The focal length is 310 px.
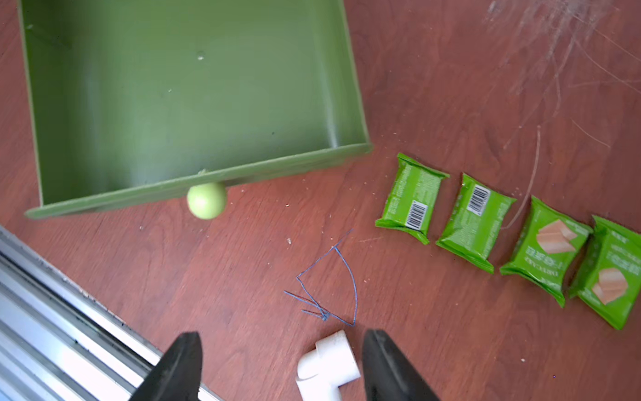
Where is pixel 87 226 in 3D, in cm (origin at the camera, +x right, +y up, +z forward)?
(-27.3, -2.8, 33.4)

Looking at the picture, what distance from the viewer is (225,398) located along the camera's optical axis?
1.021 feet

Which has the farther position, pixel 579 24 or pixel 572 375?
pixel 579 24

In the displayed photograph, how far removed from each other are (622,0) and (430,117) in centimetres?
25.3

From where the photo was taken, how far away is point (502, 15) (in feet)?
1.228

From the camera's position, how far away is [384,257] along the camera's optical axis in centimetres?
33.1

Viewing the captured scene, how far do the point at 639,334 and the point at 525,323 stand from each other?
0.096 metres

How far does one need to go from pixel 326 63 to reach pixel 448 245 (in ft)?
0.694

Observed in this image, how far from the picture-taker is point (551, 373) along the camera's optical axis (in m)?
0.319

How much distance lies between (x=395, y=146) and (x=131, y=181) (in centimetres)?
26.4

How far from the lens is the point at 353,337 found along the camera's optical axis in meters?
0.320

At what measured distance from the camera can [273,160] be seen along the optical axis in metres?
0.156

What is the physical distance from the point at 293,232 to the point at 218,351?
135 mm

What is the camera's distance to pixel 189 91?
0.663 feet

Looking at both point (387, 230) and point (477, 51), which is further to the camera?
point (477, 51)

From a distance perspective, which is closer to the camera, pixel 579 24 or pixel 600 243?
pixel 600 243

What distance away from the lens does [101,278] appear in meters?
0.326

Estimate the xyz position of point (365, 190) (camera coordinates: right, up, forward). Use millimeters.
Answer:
(46, 11, 342)

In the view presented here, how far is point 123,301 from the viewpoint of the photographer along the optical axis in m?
0.322

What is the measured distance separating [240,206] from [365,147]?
0.684 ft

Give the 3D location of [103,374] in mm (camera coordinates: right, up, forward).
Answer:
(-228, -169, 312)
